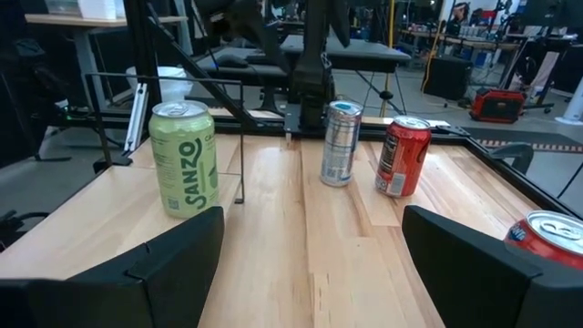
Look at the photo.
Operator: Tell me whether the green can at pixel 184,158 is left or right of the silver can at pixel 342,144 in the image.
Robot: Left.
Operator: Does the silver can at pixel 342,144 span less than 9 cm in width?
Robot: Yes.
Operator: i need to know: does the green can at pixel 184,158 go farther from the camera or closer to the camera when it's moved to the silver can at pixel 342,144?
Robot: Farther.
